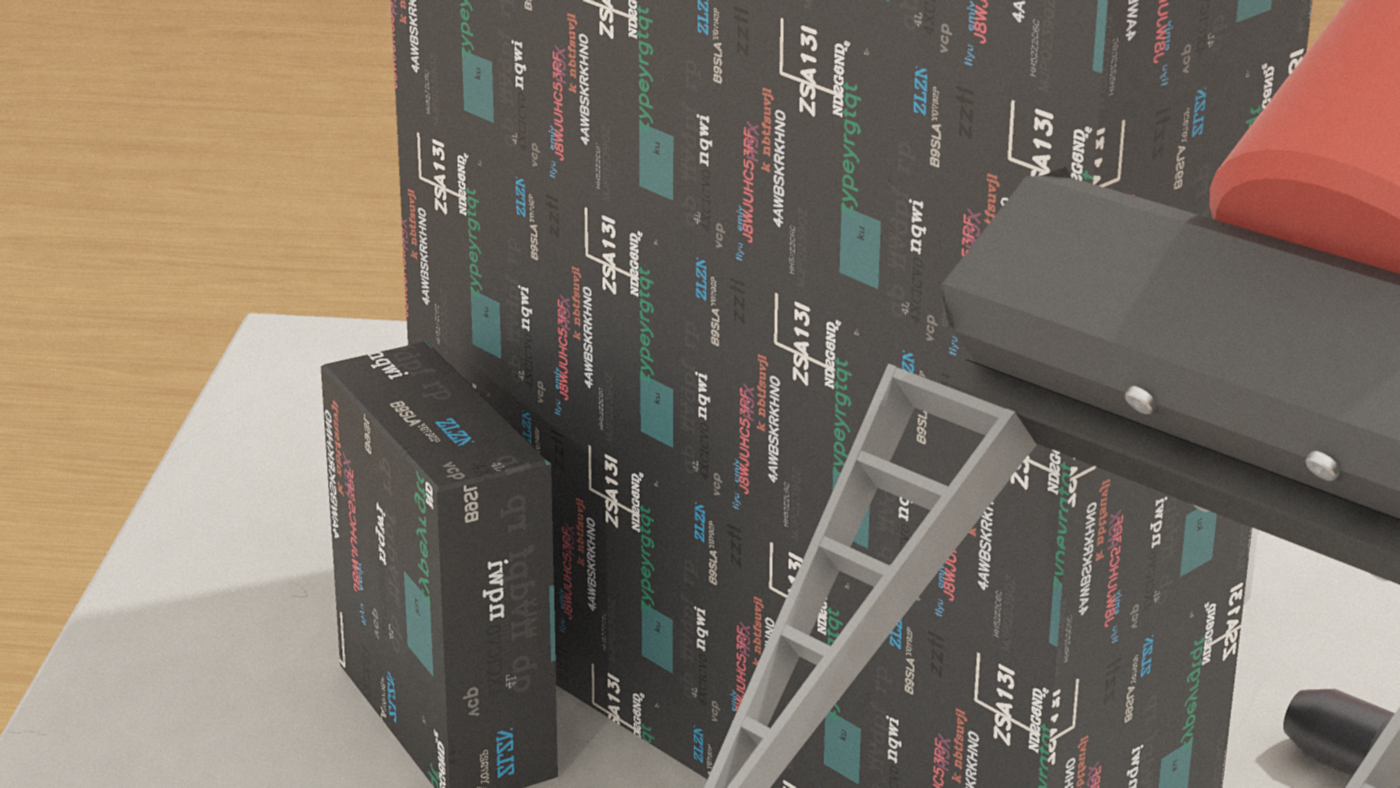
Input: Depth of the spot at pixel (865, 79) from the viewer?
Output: 20.0 in
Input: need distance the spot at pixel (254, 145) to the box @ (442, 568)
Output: 96.0 in
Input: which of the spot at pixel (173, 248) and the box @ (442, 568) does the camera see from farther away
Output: the spot at pixel (173, 248)
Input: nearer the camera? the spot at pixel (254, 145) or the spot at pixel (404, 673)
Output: the spot at pixel (404, 673)
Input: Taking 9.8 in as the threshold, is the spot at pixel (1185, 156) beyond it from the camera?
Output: yes
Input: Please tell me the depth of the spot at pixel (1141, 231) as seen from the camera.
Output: 16.9 in
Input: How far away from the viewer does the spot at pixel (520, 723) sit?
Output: 23.9 in
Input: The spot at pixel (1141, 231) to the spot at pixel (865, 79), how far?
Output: 3.8 in
